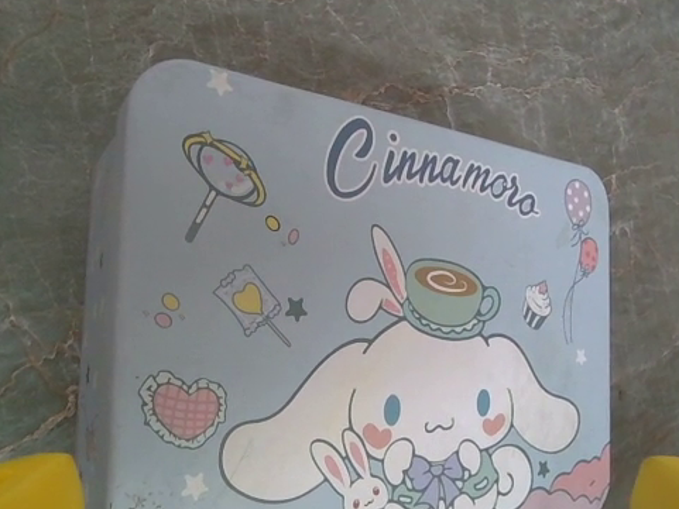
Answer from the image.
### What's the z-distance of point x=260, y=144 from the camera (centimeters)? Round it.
14 cm

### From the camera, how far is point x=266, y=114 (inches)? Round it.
5 in

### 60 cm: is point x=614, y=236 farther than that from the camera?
No

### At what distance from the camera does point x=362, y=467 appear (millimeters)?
143 mm

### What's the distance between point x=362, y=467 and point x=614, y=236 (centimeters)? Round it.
26 cm

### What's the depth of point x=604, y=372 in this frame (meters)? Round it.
0.20 m

